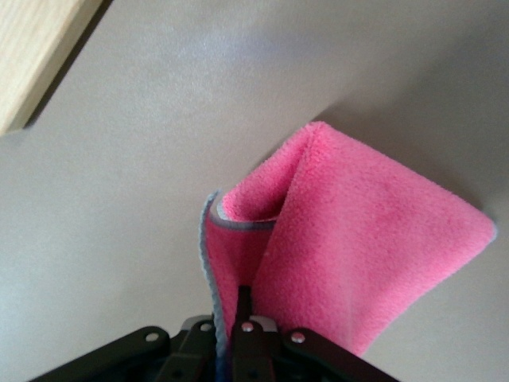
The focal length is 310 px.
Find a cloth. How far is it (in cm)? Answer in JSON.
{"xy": [358, 247], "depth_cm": 15.8}
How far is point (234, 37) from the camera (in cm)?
15.4
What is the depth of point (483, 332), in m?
0.21
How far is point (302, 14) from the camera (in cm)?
14.6
